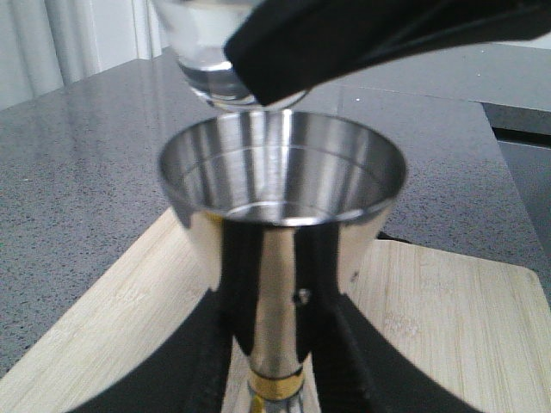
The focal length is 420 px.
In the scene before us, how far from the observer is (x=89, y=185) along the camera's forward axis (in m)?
0.41

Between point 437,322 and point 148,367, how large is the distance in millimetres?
224

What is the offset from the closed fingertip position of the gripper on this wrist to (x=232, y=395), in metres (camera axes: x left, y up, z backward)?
(0.021, -0.067, -0.092)

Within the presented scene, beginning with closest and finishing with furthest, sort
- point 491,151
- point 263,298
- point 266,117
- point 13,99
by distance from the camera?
point 263,298 → point 266,117 → point 491,151 → point 13,99

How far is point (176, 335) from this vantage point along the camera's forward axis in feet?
0.28

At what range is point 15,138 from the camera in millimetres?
486

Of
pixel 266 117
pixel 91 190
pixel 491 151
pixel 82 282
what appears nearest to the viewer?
pixel 266 117

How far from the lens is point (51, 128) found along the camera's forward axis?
1.691 ft

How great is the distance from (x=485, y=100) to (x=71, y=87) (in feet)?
2.20

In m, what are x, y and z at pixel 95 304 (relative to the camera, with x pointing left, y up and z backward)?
(0.107, -0.068, -0.254)

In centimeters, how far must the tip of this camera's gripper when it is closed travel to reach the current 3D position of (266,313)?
3.5

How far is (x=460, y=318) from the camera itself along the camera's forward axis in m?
0.26

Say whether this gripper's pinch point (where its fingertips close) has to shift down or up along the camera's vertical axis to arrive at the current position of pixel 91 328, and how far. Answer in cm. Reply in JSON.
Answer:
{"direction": "down", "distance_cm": 4.4}

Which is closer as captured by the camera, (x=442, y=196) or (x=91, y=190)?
(x=91, y=190)

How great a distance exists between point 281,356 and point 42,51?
2.153 ft

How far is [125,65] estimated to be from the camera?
2.543 ft

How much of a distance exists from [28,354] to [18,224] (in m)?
0.16

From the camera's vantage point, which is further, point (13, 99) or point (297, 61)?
point (13, 99)

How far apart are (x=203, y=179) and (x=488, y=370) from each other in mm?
209

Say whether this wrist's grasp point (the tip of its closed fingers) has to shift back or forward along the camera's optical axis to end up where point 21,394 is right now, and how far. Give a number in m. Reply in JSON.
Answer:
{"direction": "forward", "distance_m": 0.085}

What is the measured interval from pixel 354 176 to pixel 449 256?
0.25m

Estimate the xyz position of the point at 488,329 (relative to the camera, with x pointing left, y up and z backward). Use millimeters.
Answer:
(-126, -83, -254)

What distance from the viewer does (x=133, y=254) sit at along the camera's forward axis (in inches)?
11.61

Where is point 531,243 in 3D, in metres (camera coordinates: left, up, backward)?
(-0.218, -0.046, -0.366)

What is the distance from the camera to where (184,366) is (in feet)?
0.24

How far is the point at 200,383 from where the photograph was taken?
0.07 meters

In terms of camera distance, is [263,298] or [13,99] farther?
[13,99]
